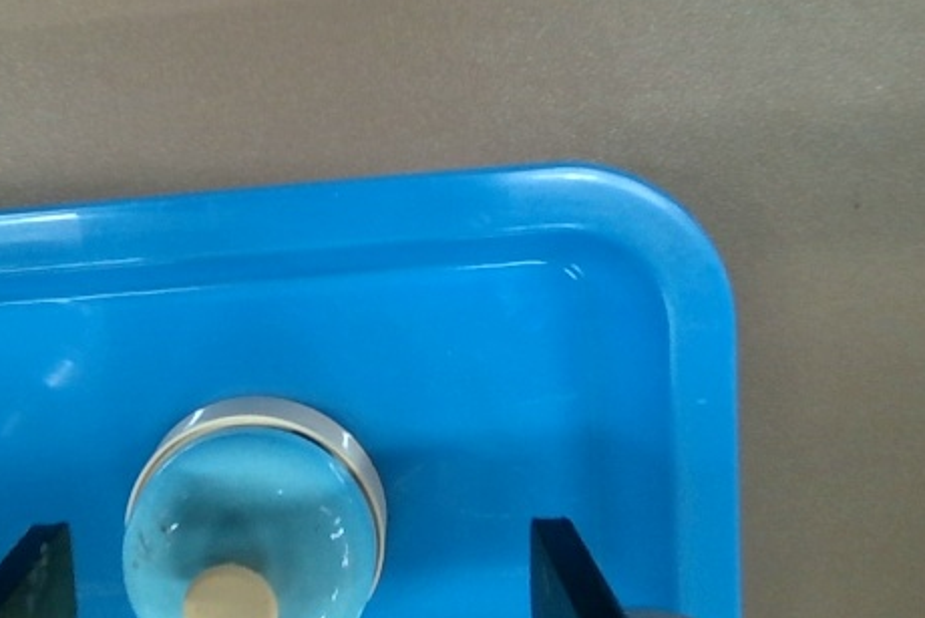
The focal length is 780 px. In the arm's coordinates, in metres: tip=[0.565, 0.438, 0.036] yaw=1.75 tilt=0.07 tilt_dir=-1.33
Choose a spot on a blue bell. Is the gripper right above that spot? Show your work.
Blue bell: pixel (252, 538)
Going straight down, the gripper lands at: (302, 528)
Error right in the image ≈ -0.011 m
Error up in the image ≈ -0.001 m
Image right, in the arm's axes = (cos(yaw), sin(yaw)) = (cos(1.75), sin(1.75)) = (-0.178, 0.984)
Image up, in the arm's axes = (-sin(yaw), cos(yaw)) = (-0.984, -0.178)
Move = error right * image right + error up * image up = -0.011 * (-0.178, 0.984) + (-0.001) * (-0.984, -0.178) = (0.003, -0.011) m
New position = tip + move = (0.565, 0.438) + (0.003, -0.011) = (0.568, 0.427) m
Length of the move = sqrt(0.003^2 + (-0.011)^2) = 0.011 m
Lined up (within 0.02 m)? 0.011 < 0.02, so yes
